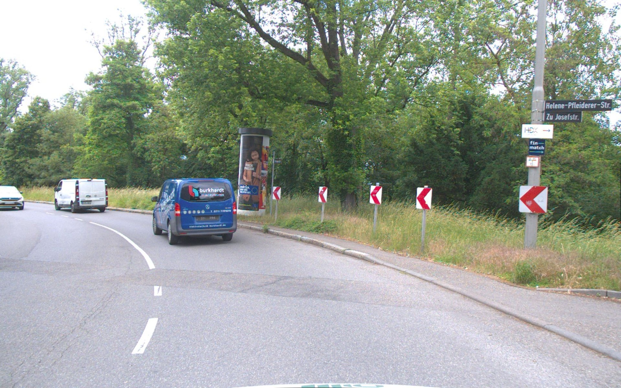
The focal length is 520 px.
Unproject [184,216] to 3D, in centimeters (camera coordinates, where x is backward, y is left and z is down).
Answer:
(-1431, 360, 68)

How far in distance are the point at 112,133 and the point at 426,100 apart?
37125 millimetres

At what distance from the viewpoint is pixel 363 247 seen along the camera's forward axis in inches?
518

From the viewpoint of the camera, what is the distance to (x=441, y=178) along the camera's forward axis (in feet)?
64.2

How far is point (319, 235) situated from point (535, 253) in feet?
26.1

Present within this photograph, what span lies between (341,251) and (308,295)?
5108 mm

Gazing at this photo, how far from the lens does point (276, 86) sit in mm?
24186

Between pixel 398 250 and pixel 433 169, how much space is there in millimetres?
7214

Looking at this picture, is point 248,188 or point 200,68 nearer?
point 200,68

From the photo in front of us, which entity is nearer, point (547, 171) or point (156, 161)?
point (547, 171)

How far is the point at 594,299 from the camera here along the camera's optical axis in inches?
301

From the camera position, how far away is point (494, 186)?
711 inches

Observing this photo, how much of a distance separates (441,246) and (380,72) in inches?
303

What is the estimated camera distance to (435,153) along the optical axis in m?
19.1

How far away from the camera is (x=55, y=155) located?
183 feet

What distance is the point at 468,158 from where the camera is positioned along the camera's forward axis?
20.3 meters

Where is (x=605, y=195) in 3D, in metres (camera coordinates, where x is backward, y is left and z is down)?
(-20.16, -11.18, 0.17)

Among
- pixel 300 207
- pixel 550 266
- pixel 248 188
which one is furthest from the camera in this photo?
pixel 248 188

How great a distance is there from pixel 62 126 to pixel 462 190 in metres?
49.5

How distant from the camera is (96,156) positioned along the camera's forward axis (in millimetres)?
45044

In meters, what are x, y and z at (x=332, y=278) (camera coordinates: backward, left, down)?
(-9.37, -0.31, 1.50)

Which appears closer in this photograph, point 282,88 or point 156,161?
point 282,88

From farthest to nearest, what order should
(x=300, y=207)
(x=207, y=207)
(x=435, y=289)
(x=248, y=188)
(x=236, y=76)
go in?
(x=248, y=188), (x=300, y=207), (x=236, y=76), (x=207, y=207), (x=435, y=289)
